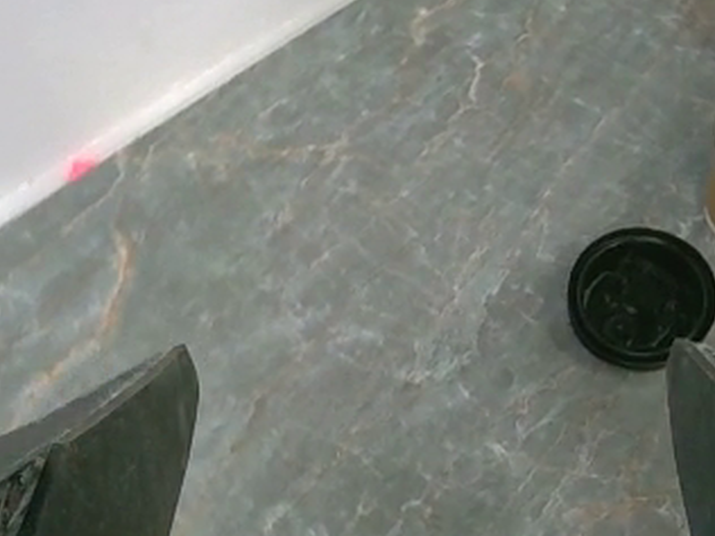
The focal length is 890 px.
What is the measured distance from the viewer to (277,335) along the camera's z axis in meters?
0.571

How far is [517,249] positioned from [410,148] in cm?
10.7

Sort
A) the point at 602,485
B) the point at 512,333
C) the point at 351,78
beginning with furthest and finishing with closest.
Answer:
the point at 351,78
the point at 512,333
the point at 602,485

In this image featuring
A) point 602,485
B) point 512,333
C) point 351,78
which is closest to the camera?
point 602,485

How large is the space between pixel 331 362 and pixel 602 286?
17.6 centimetres

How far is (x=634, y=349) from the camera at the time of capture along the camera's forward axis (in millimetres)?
525

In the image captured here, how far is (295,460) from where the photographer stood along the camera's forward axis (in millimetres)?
536

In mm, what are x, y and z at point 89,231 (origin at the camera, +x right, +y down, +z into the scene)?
(-180, -25, 618)

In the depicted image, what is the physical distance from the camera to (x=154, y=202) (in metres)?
0.623

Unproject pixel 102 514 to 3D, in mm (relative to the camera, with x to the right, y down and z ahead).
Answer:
(-31, 31, 114)

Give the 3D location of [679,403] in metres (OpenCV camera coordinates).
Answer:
(0.052, 0.022, 0.139)

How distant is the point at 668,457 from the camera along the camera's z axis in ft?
1.677

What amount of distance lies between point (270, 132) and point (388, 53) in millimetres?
107

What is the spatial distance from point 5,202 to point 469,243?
0.319 meters

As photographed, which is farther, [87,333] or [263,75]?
[263,75]

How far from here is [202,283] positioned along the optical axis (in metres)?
0.592

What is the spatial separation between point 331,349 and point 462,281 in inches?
3.73

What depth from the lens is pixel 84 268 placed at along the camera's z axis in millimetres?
607

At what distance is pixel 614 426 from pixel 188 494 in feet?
0.839

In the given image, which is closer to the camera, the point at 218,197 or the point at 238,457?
the point at 238,457

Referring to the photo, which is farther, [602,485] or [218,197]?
[218,197]

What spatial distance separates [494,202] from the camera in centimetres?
59.5

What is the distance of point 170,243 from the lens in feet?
1.993
